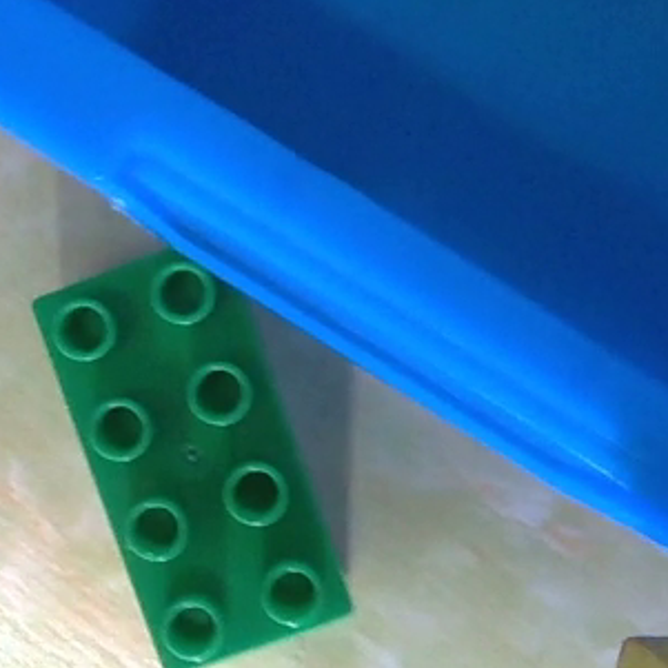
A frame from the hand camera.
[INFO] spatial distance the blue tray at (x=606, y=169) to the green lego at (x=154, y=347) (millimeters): 83
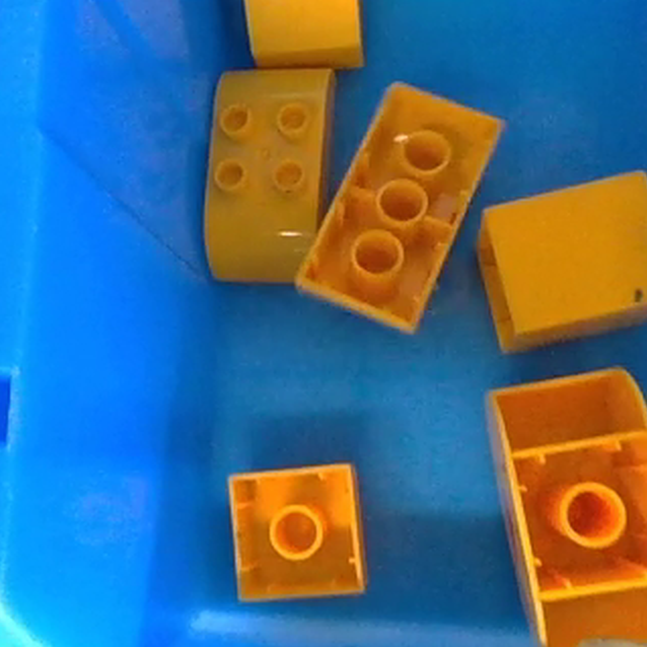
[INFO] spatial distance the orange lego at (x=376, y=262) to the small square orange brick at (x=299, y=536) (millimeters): 74
